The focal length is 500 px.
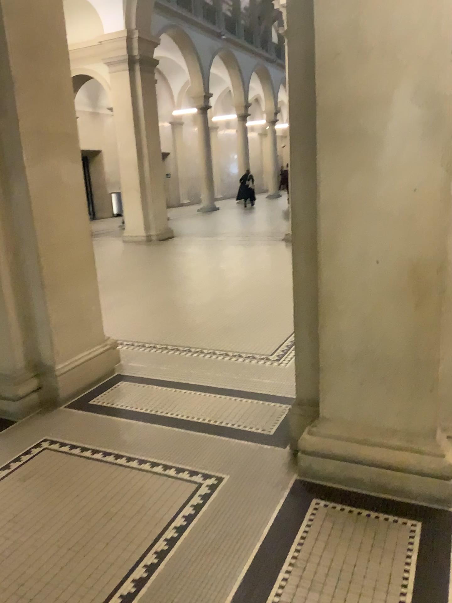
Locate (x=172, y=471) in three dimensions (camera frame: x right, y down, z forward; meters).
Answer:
(-0.28, 0.93, 2.65)

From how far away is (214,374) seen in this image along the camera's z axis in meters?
3.91

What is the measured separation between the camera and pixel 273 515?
2.25 meters

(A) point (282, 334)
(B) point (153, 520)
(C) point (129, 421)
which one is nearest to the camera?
(B) point (153, 520)

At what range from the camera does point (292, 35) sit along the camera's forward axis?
237cm

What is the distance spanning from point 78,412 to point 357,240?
2.23 meters

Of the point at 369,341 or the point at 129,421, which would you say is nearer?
the point at 369,341

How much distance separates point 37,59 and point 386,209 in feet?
8.05

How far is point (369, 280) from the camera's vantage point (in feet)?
7.33

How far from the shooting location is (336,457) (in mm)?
2436

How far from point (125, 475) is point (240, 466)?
61 cm

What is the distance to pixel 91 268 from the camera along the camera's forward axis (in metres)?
3.83

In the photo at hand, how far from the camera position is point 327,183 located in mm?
2217

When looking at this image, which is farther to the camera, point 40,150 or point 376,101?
point 40,150

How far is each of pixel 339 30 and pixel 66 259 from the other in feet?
7.60

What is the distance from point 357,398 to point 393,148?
45.2 inches

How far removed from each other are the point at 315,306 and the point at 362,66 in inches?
42.8

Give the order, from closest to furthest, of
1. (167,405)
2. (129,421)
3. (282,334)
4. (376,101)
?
1. (376,101)
2. (129,421)
3. (167,405)
4. (282,334)

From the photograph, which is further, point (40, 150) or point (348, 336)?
point (40, 150)

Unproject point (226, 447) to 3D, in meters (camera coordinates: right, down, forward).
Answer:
(0.01, 0.87, 2.86)

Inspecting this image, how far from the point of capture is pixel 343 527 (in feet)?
7.11

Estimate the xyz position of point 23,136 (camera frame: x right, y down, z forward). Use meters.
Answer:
(-1.30, -1.02, 3.23)

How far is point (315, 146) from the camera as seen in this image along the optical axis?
2.31 metres
